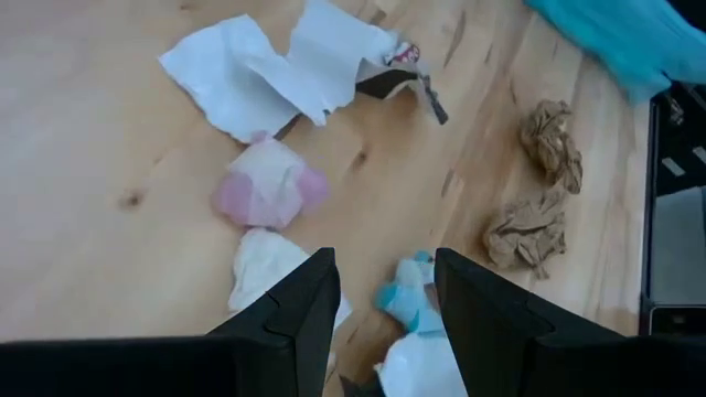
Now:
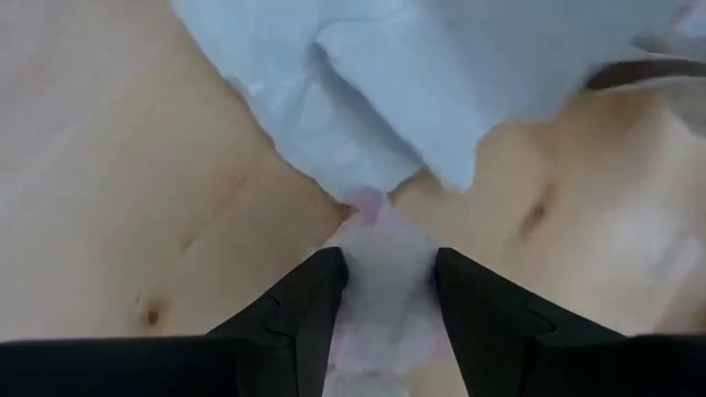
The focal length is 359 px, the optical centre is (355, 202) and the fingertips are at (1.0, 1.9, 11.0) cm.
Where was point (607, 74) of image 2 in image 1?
[377, 83]
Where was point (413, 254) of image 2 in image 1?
[289, 165]
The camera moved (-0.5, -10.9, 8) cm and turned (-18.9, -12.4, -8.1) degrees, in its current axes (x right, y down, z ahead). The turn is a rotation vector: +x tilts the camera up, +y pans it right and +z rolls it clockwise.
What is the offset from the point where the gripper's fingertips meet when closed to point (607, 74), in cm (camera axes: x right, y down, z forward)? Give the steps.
Match in image 1: (377, 83)
Lens distortion: small
Without the rotation = (377, 83) rotated by (18.9, 12.4, 8.1) degrees = (501, -69)
Parallax in y = -69 - 74 = -143 px
Pixels from centre = -69 - 202 = -271 px
Depth = (focal length * move down - pixels from centre * move ahead) / parallax = (359 * (-10.9) - (-271) * 8) / (-143) = (-3913.1 - (-2168)) / (-143) = -1745.1 / (-143) = 12.2 cm
Right of the camera = (x - centre x) * depth / focal length = (607 - 355) * 12.2 / 359 = 8.6 cm
Down from the camera = (y - centre y) * depth / focal length = (74 - 202) * 12.2 / 359 = -4.3 cm
From the fingertips = (right, down, depth) - fingertips = (8.6, -4.3, 12.2) - (1.0, 1.9, 11.0) = (7.6, -6.2, 1.2) cm
Between the fingers? no
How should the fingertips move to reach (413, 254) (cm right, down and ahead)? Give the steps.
Match in image 1: (289, 165)
Lens distortion: small
Without the rotation = (289, 165) rotated by (18.9, 12.4, 8.1) degrees = (381, 33)
Parallax in y = 33 - 254 = -221 px
Pixels from centre = 33 - 202 = -169 px
Depth = (focal length * move down - pixels from centre * move ahead) / parallax = (359 * (-10.9) - (-169) * 8) / (-221) = (-3913.1 - (-1352)) / (-221) = -2561.1 / (-221) = 11.6 cm
Right of the camera = (x - centre x) * depth / focal length = (413 - 355) * 11.6 / 359 = 1.9 cm
Down from the camera = (y - centre y) * depth / focal length = (254 - 202) * 11.6 / 359 = 1.7 cm
From the fingertips = (right, down, depth) - fingertips = (1.9, 1.7, 11.6) - (1.0, 1.9, 11.0) = (0.9, -0.2, 0.6) cm
Between the fingers? maybe
